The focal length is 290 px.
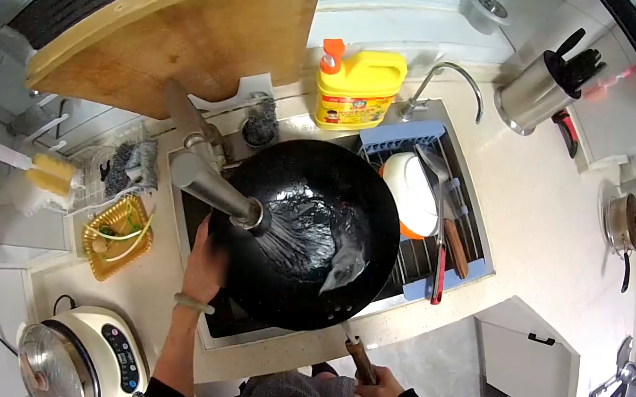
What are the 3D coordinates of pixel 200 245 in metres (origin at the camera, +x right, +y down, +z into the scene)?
(-0.180, 0.068, 0.414)

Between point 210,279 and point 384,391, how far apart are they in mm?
361

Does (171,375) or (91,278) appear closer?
(171,375)

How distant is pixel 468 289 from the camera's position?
22.32 inches

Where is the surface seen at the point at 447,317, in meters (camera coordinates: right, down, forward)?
(0.291, 0.255, 0.560)

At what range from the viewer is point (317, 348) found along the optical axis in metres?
0.521

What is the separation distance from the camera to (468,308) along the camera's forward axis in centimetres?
56.4

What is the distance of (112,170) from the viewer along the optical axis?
511 mm

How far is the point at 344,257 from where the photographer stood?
21.72 inches

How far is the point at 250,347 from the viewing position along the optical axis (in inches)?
20.21

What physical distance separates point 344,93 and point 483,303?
544 mm

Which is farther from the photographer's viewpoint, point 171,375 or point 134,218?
point 134,218

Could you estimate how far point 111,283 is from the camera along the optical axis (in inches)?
19.83

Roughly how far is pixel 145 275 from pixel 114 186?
20.4 centimetres

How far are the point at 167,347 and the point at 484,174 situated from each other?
741 millimetres

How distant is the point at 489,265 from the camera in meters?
0.579

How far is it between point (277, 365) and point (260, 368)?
1.47 inches

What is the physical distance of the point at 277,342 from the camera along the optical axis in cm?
52.0

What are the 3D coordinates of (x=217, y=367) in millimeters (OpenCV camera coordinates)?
(-208, 343, 498)

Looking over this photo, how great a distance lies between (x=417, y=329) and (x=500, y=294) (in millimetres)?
234
